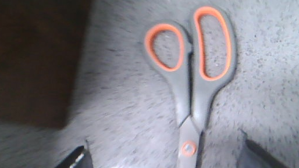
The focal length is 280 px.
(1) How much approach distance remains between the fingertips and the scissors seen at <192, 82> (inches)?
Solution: 4.9 in
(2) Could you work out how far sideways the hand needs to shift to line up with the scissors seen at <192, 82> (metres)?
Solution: right: 0.026 m
